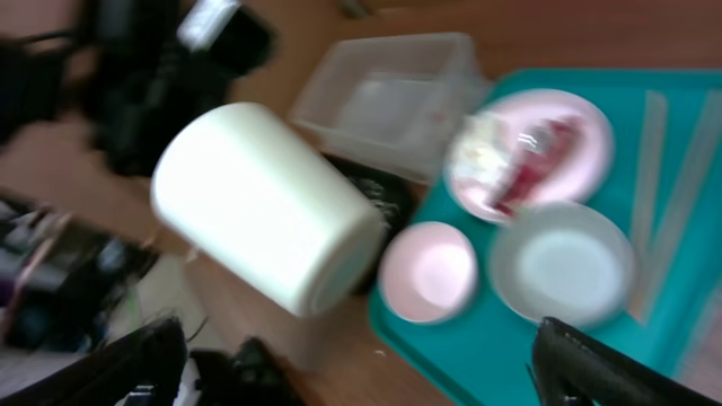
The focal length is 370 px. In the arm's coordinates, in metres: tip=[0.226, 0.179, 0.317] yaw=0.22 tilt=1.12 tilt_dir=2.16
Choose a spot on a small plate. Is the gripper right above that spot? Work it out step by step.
Small plate: at (430, 276)
Where the gripper would land: (581, 404)
Gap right in the picture ≈ -0.130 m
Gap up in the picture ≈ 0.147 m
Picture right, in the arm's axes = (cos(yaw), sin(yaw)) = (cos(0.22), sin(0.22)) = (0.976, 0.218)
Picture up, in the arm's axes = (-sin(yaw), cos(yaw)) = (-0.218, 0.976)
Move = gap right * picture right + gap up * picture up = -0.130 * (0.976, 0.218) + 0.147 * (-0.218, 0.976) = (-0.159, 0.115) m
New position = tip + move = (0.226, 0.179) + (-0.159, 0.115) = (0.067, 0.294) m
Length of the move = sqrt((-0.159)^2 + 0.115^2) = 0.196 m
Lined up (within 0.02 m)? 0.196 >= 0.02, so no
